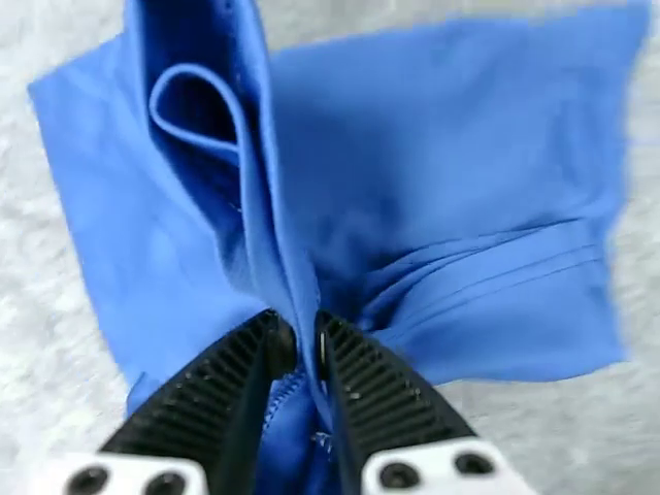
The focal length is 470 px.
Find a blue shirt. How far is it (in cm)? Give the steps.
Position in the image: (444, 185)
Edge pixels: (75, 247), (606, 247)
Size in the image = 606 − 75 = 531 px
Physical size ≈ 22.4 cm
Distance = focal length × physical size ÷ size in the image = 470 × 22.4 ÷ 531 = 19.8 cm
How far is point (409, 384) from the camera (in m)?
0.096
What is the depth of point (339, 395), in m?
0.095
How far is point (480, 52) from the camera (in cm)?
19.0
